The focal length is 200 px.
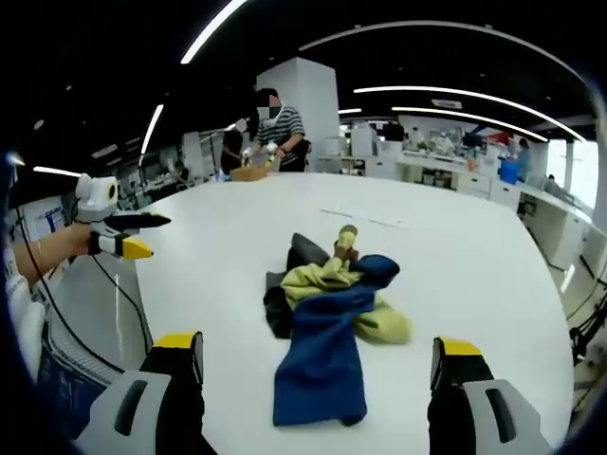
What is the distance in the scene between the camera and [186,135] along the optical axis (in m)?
4.133

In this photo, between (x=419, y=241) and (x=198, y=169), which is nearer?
(x=419, y=241)

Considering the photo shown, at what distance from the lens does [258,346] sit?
0.226 meters

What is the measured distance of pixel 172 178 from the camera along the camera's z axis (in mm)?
3849

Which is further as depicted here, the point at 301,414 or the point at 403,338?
the point at 403,338

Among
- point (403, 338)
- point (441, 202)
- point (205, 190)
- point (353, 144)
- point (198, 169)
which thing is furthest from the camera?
point (198, 169)

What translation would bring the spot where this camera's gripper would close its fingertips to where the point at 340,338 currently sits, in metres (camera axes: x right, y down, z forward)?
(0.020, 0.050, 0.075)

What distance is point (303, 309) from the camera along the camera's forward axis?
0.227m

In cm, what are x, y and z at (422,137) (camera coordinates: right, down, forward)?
(313.3, -302.0, 454.9)

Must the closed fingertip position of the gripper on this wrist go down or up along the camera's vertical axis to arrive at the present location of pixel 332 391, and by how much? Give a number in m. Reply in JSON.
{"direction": "down", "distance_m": 0.092}

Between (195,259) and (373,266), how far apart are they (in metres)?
0.406

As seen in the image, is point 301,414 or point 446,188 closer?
point 301,414

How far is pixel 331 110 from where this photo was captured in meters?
2.874

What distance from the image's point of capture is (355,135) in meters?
2.270

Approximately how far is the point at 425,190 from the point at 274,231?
0.760 meters

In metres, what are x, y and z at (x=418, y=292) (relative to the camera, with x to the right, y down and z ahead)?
(0.170, 0.079, 0.285)

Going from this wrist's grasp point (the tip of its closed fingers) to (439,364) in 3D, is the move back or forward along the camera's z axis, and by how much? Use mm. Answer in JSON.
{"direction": "back", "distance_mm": 61}

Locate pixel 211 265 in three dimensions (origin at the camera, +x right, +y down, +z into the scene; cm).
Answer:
(-22.4, 5.0, 40.0)

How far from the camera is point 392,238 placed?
0.451 meters

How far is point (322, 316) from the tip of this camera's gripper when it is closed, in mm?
92

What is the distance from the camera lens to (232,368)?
19.4 cm

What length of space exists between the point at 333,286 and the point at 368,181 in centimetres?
90.2

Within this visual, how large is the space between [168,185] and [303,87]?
363.2 centimetres

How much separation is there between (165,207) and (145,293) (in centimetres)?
101.6

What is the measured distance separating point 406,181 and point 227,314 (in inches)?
114.51

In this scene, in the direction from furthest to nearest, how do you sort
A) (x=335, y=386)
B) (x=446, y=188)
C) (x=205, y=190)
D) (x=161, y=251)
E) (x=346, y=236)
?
(x=446, y=188) > (x=205, y=190) > (x=161, y=251) > (x=346, y=236) > (x=335, y=386)

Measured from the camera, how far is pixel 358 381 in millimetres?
167
